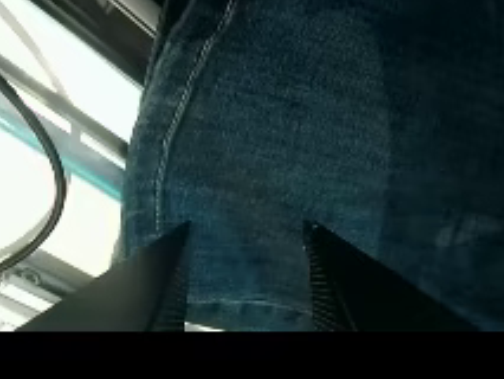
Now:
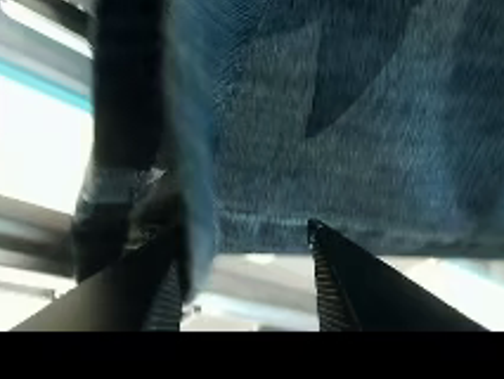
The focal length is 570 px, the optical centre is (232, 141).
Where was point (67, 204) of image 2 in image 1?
[94, 271]
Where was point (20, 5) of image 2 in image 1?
[86, 131]
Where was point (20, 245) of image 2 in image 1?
[62, 294]
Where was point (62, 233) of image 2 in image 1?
[88, 292]
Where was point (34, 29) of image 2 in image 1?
[91, 146]
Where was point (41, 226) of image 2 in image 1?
[74, 284]
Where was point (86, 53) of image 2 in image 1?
[119, 163]
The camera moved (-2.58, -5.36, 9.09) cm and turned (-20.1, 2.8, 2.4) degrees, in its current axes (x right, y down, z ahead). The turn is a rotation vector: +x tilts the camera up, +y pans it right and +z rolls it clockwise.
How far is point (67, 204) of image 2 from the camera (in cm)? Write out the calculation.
In image 1: (94, 271)
Lens distortion: small
With the camera's turn undone = (94, 271) rotated by (20.1, -2.8, -2.4) degrees = (68, 75)
Shift in y = 75 - 204 = -129 px
Pixels from centre = 75 - 141 = -66 px
Depth = (focal length * move down - pixels from centre * move ahead) / shift = (570 * (-5.36) - (-66) * 9.09) / (-129) = (-3055.2 - (-599.94)) / (-129) = -2455.26 / (-129) = 19.0 cm
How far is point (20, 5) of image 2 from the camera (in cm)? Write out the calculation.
In image 1: (86, 131)
Lens distortion: small
With the camera's turn undone = (86, 131) rotated by (20.1, -2.8, -2.4) degrees = (39, -73)
Shift in y = -73 - 5 = -78 px
Pixels from centre = -73 - 141 = -214 px
Depth = (focal length * move down - pixels from centre * move ahead) / shift = (570 * (-5.36) - (-214) * 9.09) / (-78) = (-3055.2 - (-1945.26)) / (-78) = -1109.94 / (-78) = 14.2 cm
